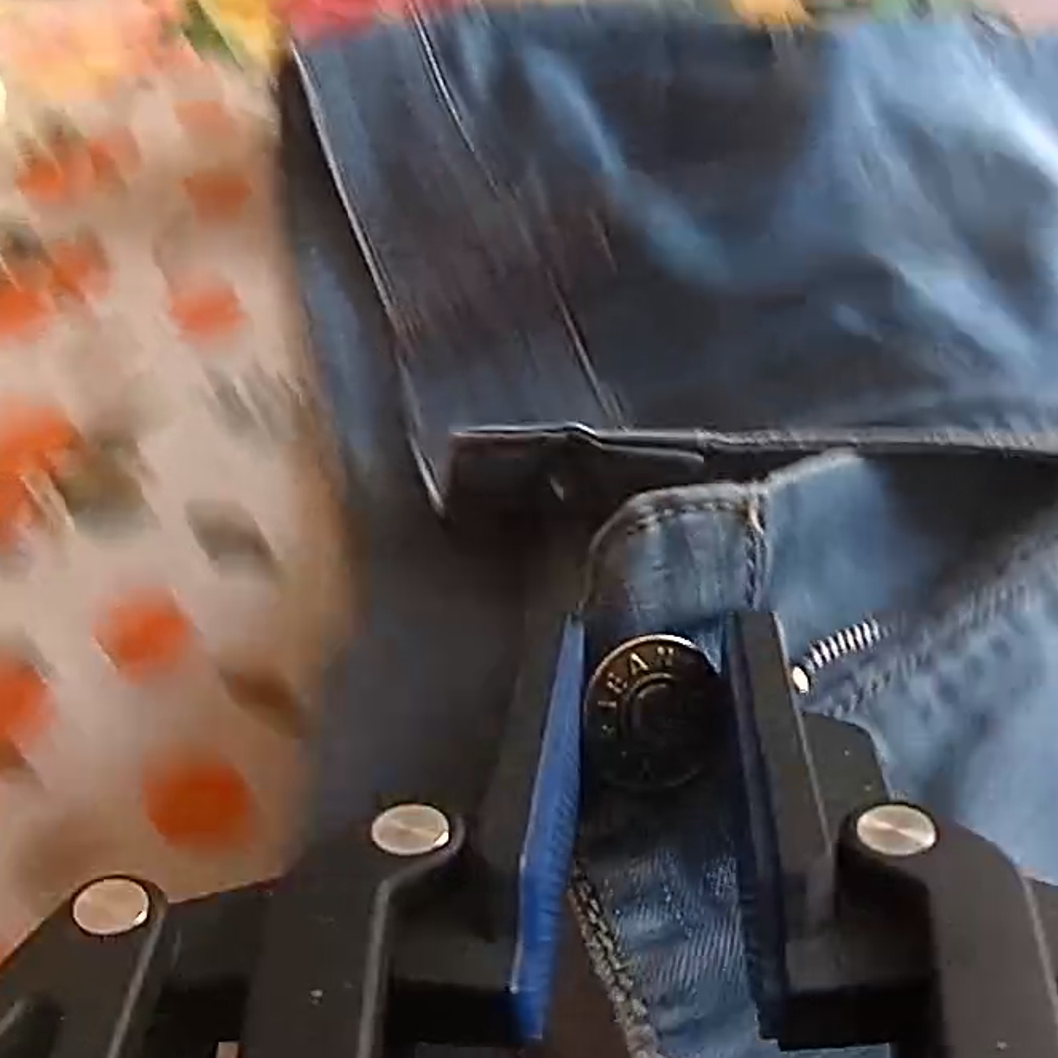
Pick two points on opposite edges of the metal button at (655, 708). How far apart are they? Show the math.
Physical size: about 2.2 cm
Endpoints: (655, 634), (655, 792)
Apparent size = 792 - 634 = 158 px
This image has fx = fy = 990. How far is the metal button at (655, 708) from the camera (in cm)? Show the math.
Distance = focal length * physical size / apparent size = 990 * 2.2 / 158 = 13.8 cm
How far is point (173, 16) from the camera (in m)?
0.817
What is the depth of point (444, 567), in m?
0.190
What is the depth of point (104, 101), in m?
0.307
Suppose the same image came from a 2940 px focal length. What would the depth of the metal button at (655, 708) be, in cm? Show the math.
Distance = focal length * physical size / apparent size = 2940 * 2.2 / 158 = 40.9 cm
